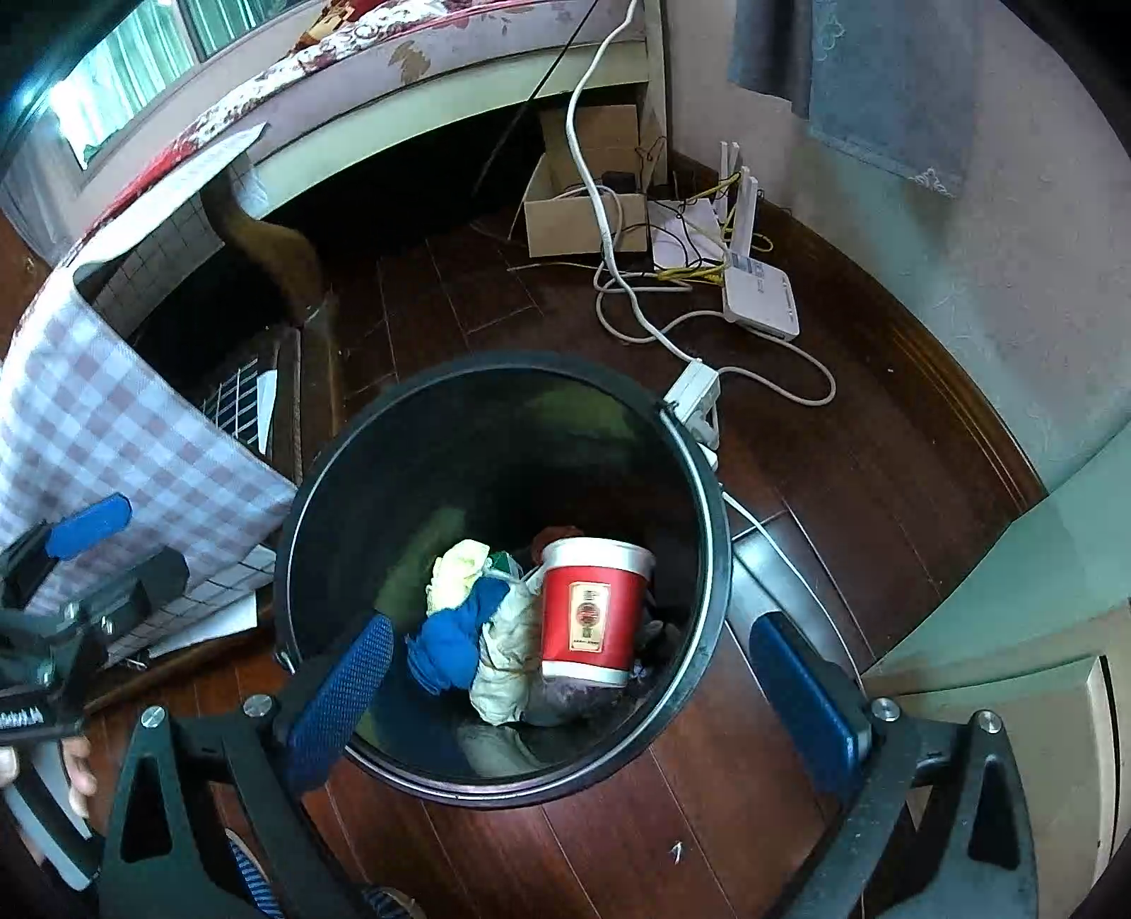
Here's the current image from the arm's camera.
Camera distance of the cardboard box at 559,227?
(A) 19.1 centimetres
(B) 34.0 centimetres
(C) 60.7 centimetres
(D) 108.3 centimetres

C

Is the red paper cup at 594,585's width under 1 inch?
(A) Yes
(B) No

B

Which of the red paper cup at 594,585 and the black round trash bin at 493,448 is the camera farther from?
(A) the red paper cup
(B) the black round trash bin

B

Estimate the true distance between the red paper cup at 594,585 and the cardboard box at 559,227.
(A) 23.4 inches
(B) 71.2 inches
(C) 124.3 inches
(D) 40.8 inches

A

